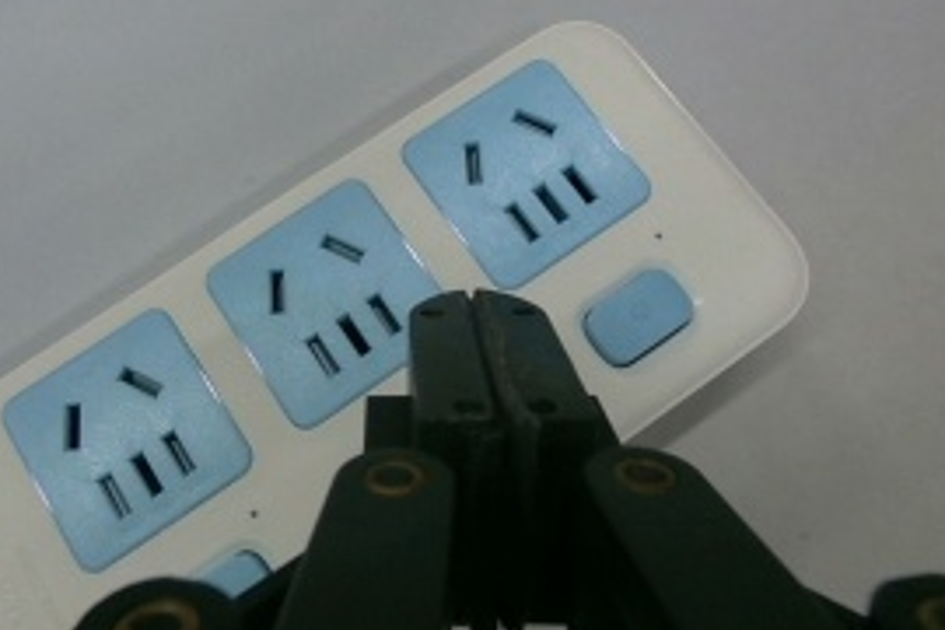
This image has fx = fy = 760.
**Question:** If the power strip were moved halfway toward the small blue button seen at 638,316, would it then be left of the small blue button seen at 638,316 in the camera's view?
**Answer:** yes

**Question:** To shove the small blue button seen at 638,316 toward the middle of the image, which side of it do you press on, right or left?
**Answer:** right

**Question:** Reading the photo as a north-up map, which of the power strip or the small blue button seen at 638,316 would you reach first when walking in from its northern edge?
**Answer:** the small blue button

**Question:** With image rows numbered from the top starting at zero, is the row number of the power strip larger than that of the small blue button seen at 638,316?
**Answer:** yes

